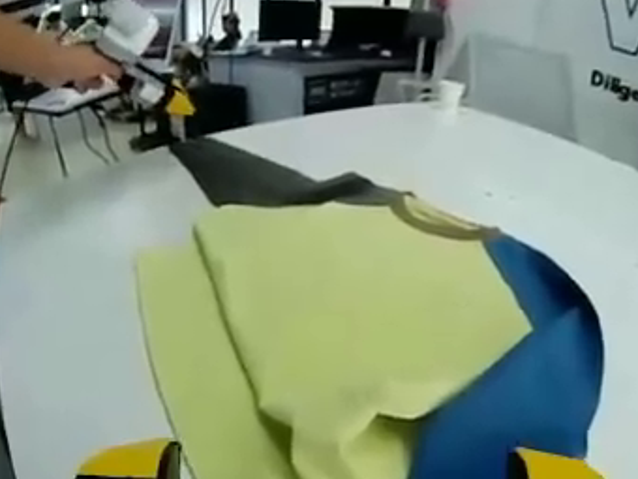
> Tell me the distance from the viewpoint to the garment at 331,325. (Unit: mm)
Depth: 277 millimeters.
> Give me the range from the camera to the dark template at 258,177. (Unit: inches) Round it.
I'd say 21 inches.
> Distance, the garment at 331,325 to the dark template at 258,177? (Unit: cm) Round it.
Estimated: 30 centimeters.
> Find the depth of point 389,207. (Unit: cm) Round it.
Roughly 45 centimeters from the viewpoint.
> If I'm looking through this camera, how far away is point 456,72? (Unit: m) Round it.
Maybe 2.19 meters.
